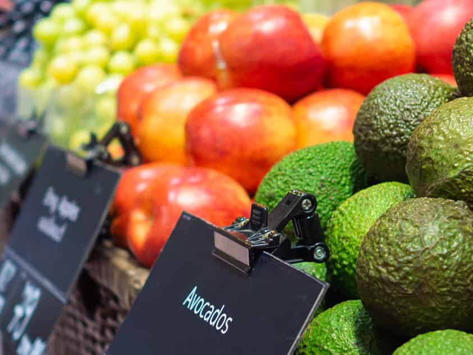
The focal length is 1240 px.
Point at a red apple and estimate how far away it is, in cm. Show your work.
Pixel: (178, 200)
Edges: (128, 233), (236, 182)
Size in pixels = √((236 - 128)² + (233 - 182)²) = 119 px
Real size ≈ 8.3 cm
Depth = focal length × real size / size in pixels = 1240 × 8.3 / 119 = 86.5 cm
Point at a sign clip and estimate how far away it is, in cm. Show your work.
Pixel: (272, 234)
Edges: (213, 248), (321, 223)
Size in pixels = √((321 - 213)² + (248 - 223)²) = 111 px
Real size ≈ 6.0 cm
Depth = focal length × real size / size in pixels = 1240 × 6.0 / 111 = 67.0 cm
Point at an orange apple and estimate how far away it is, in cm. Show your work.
Pixel: (240, 134)
Edges: (184, 140), (296, 128)
Size in pixels = √((296 - 184)² + (140 - 128)²) = 113 px
Real size ≈ 8.3 cm
Depth = focal length × real size / size in pixels = 1240 × 8.3 / 113 = 91.1 cm
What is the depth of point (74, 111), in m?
1.144
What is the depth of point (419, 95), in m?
0.765
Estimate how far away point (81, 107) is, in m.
1.145
